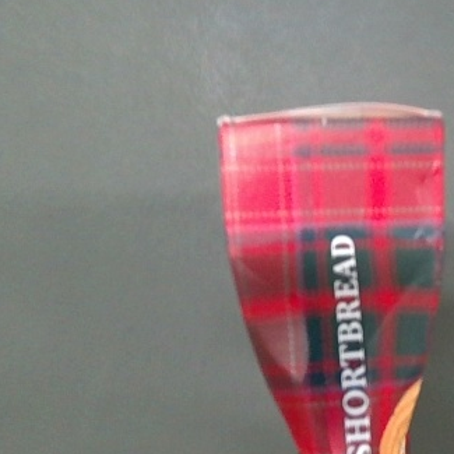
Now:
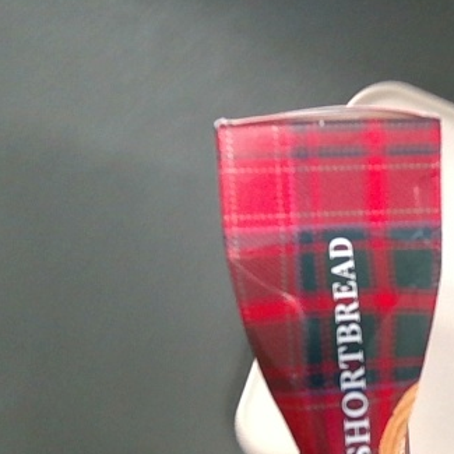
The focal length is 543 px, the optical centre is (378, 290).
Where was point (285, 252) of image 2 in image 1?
moved
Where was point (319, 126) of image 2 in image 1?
moved
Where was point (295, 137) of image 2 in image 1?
moved
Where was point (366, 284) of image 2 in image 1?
moved
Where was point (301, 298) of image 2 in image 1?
moved
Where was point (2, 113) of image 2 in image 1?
out of view
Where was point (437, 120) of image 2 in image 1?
moved
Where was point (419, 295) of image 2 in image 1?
moved
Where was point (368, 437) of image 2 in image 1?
moved
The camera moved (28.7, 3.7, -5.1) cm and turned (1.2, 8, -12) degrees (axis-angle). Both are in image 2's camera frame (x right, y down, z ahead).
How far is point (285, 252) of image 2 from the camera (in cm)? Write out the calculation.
Match in image 1: it moved, so can't triangulate
Depth ~ 10.0 cm
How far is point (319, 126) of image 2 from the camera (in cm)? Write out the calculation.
Match in image 1: it moved, so can't triangulate
Depth ~ 9.7 cm
